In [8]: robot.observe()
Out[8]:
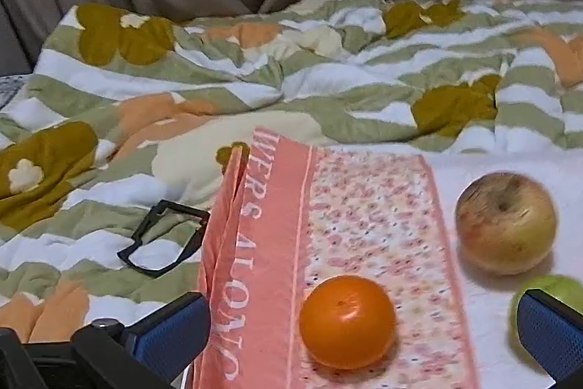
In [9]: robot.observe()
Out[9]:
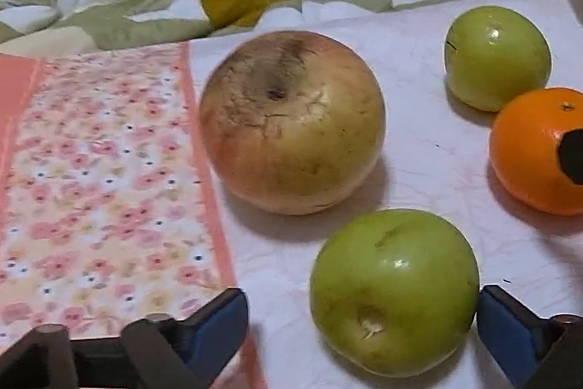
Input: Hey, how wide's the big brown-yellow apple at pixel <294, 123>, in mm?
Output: 69
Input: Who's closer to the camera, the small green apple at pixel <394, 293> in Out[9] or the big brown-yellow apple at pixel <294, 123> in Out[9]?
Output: small green apple
